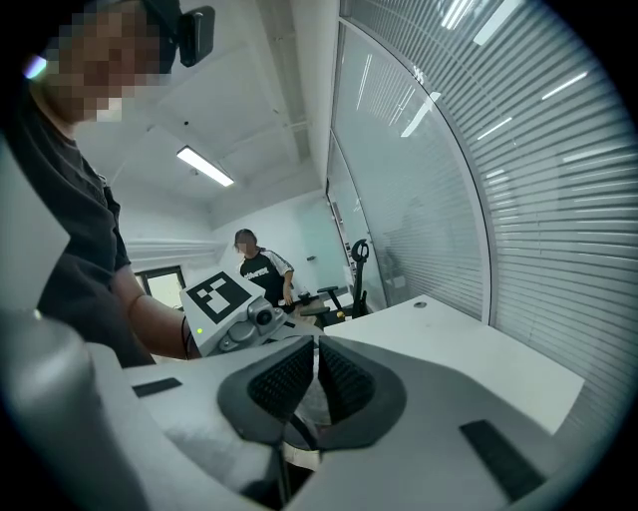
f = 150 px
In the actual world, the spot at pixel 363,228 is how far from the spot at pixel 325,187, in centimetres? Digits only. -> 175
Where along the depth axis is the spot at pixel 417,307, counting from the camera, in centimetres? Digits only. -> 63
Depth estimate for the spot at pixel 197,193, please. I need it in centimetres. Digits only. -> 255
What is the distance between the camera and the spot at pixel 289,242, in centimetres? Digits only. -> 310
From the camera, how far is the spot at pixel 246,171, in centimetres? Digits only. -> 276
